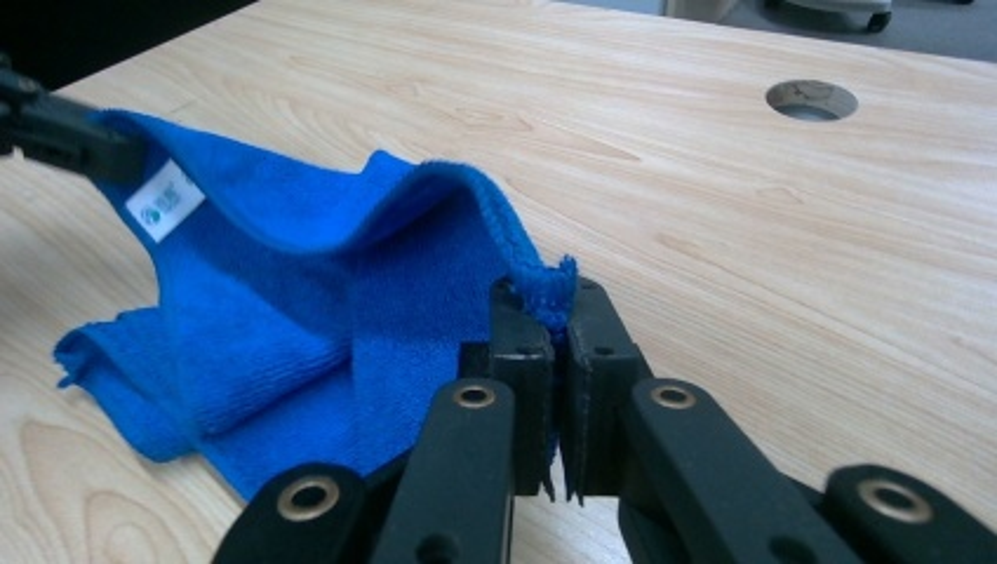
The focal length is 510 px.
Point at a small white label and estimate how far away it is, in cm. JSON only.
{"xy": [168, 200], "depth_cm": 22.2}
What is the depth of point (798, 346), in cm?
19.6
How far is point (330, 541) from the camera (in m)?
0.052
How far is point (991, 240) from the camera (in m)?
0.220
